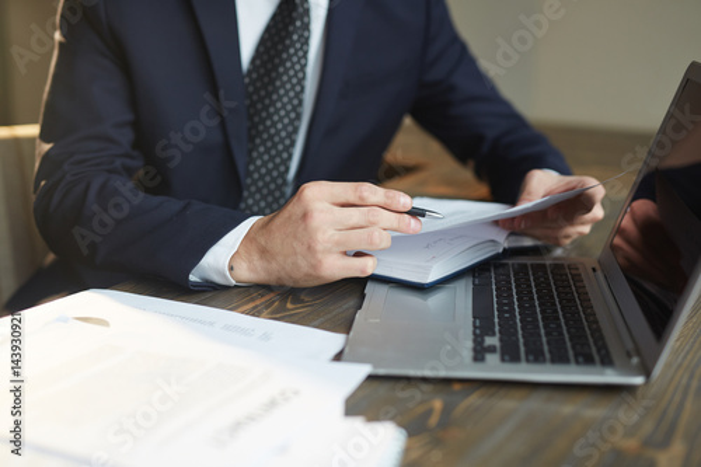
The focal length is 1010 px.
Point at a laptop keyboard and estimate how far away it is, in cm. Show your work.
Position in the image: (534, 314)
Opposite edges: (473, 293), (604, 340)
Apparent size = √((604 − 473)² + (340 − 293)²) = 139 px
True size ≈ 12.0 cm
Distance = focal length × true size ÷ apparent size = 1010 × 12.0 ÷ 139 = 87.2 cm
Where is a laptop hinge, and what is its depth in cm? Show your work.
Position in the image: (617, 317)
Opposite edges: (595, 268), (638, 363)
Apparent size = √((638 − 595)² + (363 − 268)²) = 104 px
True size ≈ 8.7 cm
Distance = focal length × true size ÷ apparent size = 1010 × 8.7 ÷ 104 = 84.5 cm
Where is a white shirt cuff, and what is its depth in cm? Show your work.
Position in the image: (222, 257)
Opposite edges: (202, 281), (253, 216)
Apparent size = √((253 − 202)² + (281 − 216)²) = 83 px
True size ≈ 7.6 cm
Distance = focal length × true size ÷ apparent size = 1010 × 7.6 ÷ 83 = 92.5 cm
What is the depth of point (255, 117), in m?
1.25
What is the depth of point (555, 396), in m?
0.76
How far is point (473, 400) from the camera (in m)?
0.76
